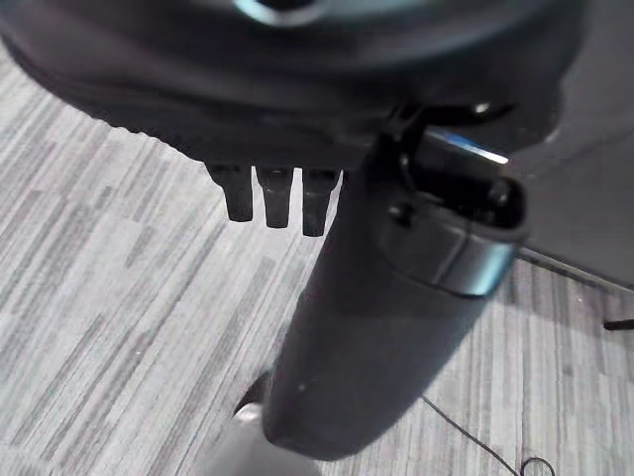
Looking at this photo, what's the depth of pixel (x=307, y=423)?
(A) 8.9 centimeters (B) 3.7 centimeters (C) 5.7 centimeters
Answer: A
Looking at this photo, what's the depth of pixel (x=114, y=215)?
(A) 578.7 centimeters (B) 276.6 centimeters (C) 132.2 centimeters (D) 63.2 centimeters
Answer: D
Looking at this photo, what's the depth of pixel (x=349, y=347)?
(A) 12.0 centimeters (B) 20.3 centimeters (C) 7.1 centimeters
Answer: C
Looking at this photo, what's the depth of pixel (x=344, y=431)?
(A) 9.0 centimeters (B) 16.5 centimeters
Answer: A
